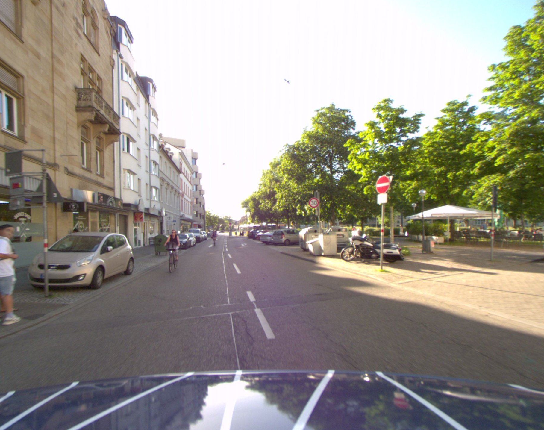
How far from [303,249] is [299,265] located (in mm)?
7105

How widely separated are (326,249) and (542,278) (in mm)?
7304

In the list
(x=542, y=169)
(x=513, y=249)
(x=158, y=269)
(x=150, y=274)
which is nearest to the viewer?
(x=150, y=274)

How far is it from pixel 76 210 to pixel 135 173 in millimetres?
10302

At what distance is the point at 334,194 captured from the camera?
2080 cm

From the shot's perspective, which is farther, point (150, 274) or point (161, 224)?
point (161, 224)

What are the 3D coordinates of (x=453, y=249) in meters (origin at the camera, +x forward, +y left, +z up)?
(16.33, -9.82, -1.99)

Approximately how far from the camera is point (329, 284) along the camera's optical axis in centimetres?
792

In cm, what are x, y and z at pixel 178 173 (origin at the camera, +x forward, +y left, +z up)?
(4483, 1608, 690)

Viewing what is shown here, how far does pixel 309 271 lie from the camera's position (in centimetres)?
1034

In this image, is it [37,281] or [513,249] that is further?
[513,249]

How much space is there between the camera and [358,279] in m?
8.66

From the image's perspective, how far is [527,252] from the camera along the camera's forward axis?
48.7 feet

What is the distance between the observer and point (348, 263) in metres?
11.6

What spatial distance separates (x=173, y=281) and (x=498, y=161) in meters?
20.0

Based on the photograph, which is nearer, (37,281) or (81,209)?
(37,281)

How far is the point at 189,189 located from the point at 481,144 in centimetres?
4974

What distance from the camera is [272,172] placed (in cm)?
3776

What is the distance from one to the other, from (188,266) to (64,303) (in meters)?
6.82

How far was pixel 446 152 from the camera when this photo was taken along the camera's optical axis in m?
24.0

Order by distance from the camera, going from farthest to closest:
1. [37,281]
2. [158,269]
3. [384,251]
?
[158,269], [384,251], [37,281]

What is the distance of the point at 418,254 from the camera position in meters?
13.8

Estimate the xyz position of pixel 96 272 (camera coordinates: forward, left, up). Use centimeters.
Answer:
(725, 513, -165)
